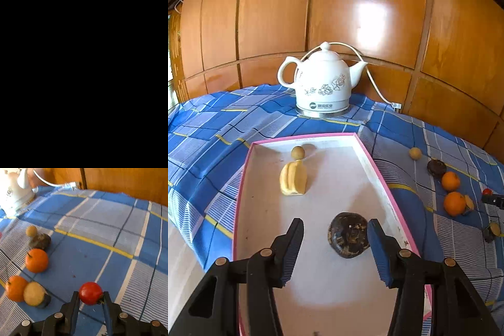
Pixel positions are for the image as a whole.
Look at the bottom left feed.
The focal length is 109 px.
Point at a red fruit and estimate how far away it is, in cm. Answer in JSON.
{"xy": [91, 293], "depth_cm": 10.6}
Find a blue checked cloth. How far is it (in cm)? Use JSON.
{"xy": [128, 230], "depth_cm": 19.1}
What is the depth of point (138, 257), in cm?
16.1
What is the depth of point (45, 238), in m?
0.177
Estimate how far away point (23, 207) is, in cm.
31.3
